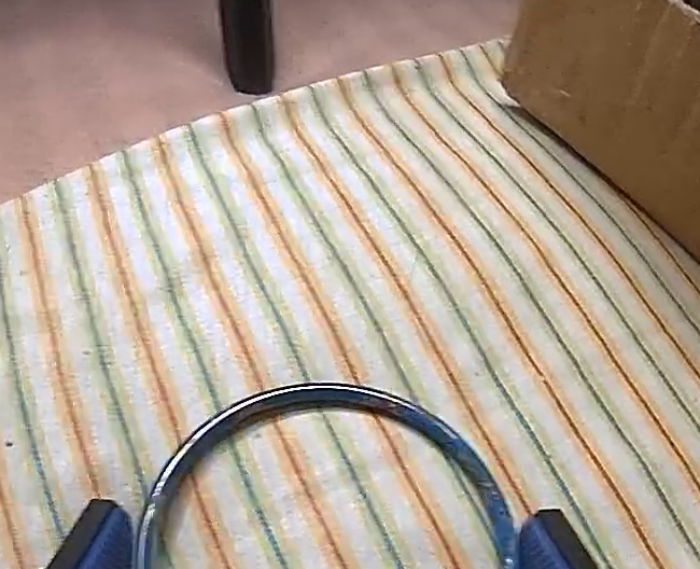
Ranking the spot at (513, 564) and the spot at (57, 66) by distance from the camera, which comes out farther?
spot at (57, 66)

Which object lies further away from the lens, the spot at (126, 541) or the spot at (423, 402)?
spot at (423, 402)

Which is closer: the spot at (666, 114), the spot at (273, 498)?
spot at (273, 498)

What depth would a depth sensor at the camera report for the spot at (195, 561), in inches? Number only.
4.2

